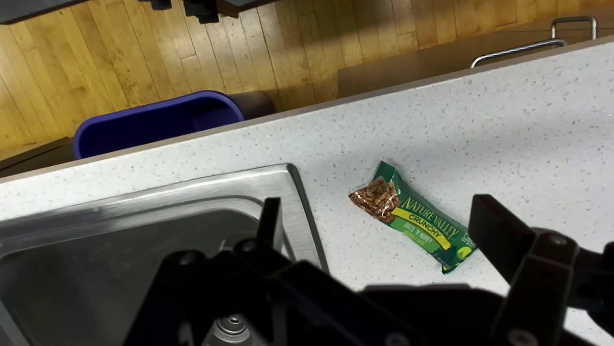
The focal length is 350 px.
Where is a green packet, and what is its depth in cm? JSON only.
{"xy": [393, 203], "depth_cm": 32.3}
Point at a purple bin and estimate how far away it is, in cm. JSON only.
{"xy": [128, 125], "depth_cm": 77.2}
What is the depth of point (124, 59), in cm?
117.0
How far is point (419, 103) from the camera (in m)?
0.312
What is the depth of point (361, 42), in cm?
110.3
